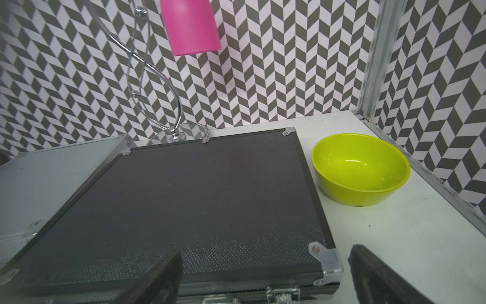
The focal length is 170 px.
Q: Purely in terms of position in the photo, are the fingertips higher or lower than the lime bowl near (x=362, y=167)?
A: In the photo, the fingertips appear lower than the lime bowl near (x=362, y=167).
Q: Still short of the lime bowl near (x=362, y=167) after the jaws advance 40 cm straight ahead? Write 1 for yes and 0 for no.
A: 0
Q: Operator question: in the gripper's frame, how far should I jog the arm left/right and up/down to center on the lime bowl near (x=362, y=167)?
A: To center the lime bowl near (x=362, y=167) on the tool axis, the gripper moves 19.5 cm right and 6.4 cm down.
